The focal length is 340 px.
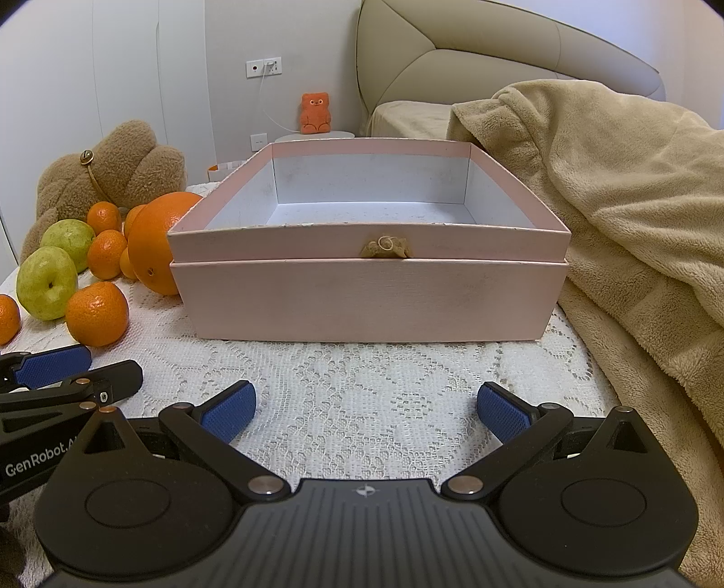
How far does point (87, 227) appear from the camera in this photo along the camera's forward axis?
0.244 metres

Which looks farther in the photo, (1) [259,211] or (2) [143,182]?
(2) [143,182]

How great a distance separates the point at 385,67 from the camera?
1.156 metres

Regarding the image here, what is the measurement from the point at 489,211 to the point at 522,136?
8.0 centimetres

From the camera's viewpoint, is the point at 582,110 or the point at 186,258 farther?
the point at 582,110

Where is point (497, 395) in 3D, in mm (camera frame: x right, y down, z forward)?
(49, 36, 111)

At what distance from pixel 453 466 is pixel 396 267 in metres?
0.089

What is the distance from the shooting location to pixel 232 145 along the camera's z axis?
1506 millimetres

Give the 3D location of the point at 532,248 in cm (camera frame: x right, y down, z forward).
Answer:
(8.0, -2.2, 14.3)

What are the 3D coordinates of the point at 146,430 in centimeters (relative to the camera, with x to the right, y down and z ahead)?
(-5.7, 3.5, 7.0)

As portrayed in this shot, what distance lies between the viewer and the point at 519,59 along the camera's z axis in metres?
1.120

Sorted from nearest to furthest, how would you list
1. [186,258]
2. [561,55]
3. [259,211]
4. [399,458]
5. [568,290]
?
[399,458] < [186,258] < [568,290] < [259,211] < [561,55]

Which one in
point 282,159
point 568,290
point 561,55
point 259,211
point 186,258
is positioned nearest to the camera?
point 186,258

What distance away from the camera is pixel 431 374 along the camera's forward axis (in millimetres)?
162

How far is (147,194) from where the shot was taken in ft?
1.063

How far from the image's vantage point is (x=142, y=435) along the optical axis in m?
0.069

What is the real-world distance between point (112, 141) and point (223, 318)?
30.5 centimetres

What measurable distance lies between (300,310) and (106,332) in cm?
12.7

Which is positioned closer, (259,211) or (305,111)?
(259,211)

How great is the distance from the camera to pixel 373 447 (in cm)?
13.1

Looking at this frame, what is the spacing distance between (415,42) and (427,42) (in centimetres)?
5.6

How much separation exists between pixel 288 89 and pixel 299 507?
1690mm

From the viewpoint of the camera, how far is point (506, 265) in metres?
0.147
